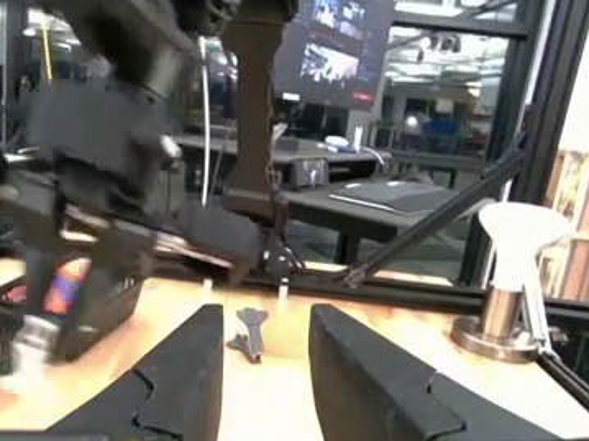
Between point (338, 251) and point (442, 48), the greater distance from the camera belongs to point (442, 48).
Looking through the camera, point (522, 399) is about 0.6 m away.
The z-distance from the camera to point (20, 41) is 3.0 m.
